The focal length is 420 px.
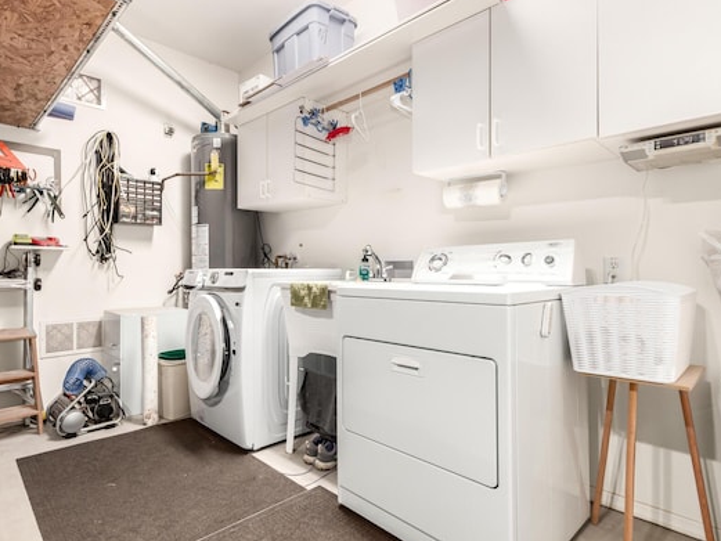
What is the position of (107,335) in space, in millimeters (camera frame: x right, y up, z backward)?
(-2040, -522, -3266)

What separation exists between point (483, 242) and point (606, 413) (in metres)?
1.03

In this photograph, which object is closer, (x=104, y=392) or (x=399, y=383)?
(x=399, y=383)

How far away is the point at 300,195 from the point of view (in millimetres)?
3058

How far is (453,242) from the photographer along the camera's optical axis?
260 cm

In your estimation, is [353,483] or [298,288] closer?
[353,483]

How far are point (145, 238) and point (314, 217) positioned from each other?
152 cm

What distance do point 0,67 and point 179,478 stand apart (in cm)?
245

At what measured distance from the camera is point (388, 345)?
1735 mm

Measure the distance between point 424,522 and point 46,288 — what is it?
10.2 feet

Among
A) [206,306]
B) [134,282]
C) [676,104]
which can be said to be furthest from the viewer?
[134,282]

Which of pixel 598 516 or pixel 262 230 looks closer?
pixel 598 516

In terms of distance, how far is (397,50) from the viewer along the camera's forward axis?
7.92 feet

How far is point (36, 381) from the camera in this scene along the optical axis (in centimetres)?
269

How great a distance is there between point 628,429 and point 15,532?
247 centimetres

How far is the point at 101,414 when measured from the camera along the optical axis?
113 inches

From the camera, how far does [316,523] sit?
1.85 m

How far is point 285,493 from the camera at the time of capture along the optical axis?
6.86 ft

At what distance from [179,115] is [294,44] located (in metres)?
1.61

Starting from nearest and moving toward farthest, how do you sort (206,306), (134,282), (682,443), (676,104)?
1. (676,104)
2. (682,443)
3. (206,306)
4. (134,282)

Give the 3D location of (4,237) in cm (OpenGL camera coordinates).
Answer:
(-258, 24, -290)

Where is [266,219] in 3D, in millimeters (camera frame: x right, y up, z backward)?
(-898, 483, -3952)

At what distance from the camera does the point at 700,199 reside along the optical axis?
1840mm
